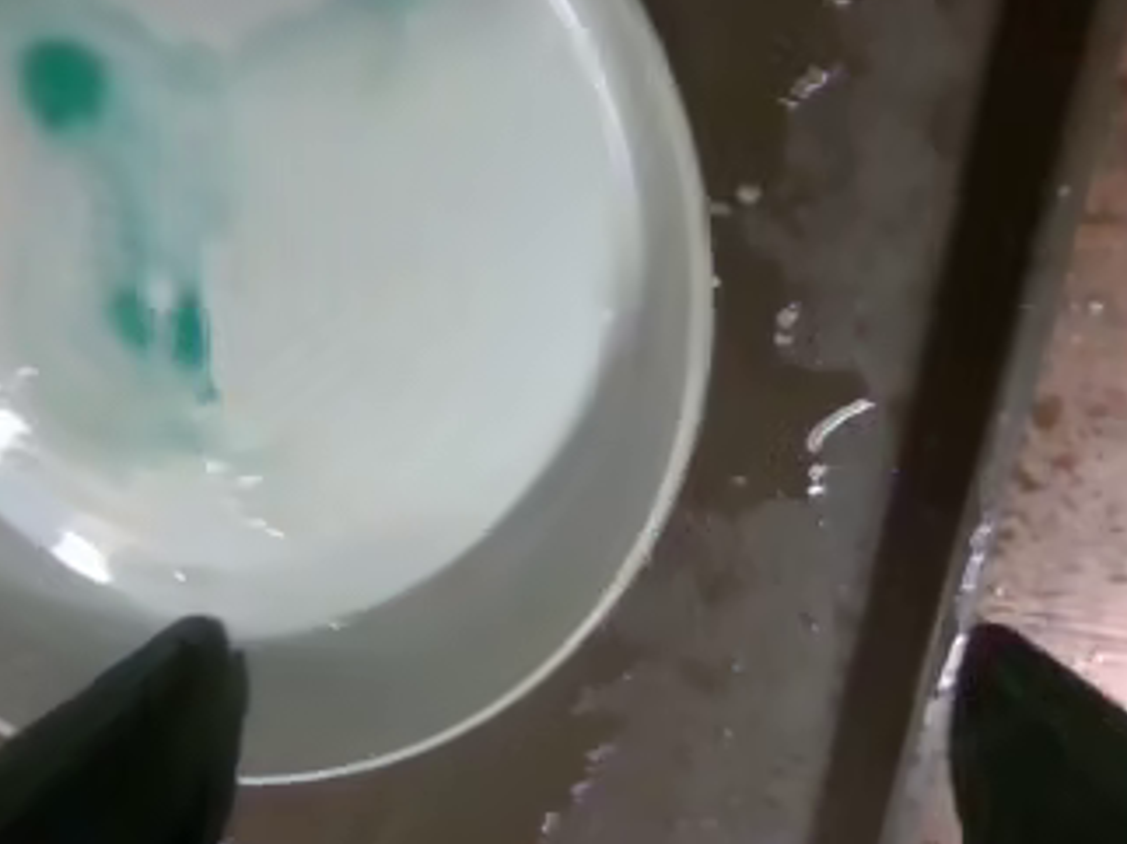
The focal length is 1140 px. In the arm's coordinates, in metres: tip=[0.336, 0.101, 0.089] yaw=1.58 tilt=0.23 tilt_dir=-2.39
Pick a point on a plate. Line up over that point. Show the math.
Plate: at (152, 211)
Where the gripper would land: (680, 334)
Error right in the image ≈ -0.092 m
Error up in the image ≈ 0.016 m
Image right, in the arm's axes = (cos(yaw), sin(yaw)) = (cos(1.58), sin(1.58)) = (-0.009, 1.000)
Image up, in the arm's axes = (-sin(yaw), cos(yaw)) = (-1.000, -0.009)
Move = error right × image right + error up × image up = -0.092 × (-0.009, 1.000) + 0.016 × (-1.000, -0.009) = (-0.015, -0.092) m
Target = tip + move = (0.336, 0.101) + (-0.015, -0.092) = (0.321, 0.009) m
Distance to move = √((-0.015)² + (-0.092)²) = 0.093 m
Already lined up (within 0.02 m)? 0.093 ≥ 0.02, so no
